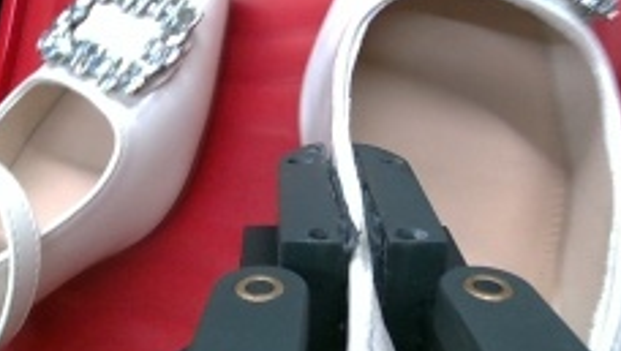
Q1. Work out how far the spot at pixel (x=488, y=175) is from the camera's viewpoint.
A1. Maybe 170 millimetres.

Q2. Find the distance between the shoe at (x=475, y=151) and the camera.
A2. 172 millimetres, roughly.

Q3. Which lies at the greater depth: the spot at pixel (x=385, y=172) or the spot at pixel (x=363, y=254)?
A3. The spot at pixel (x=385, y=172) sits farther back.

Q4. How far off is the spot at pixel (x=189, y=178) from whoever took this picture?
A4. 219 millimetres from the camera.

Q5. distance from camera to the spot at pixel (x=567, y=91)?
A5. Depth: 162 millimetres.

Q6. Looking at this photo, is the spot at pixel (x=559, y=338) or the spot at pixel (x=208, y=66) farther from where the picture was taken?
A6. It would be the spot at pixel (x=208, y=66).

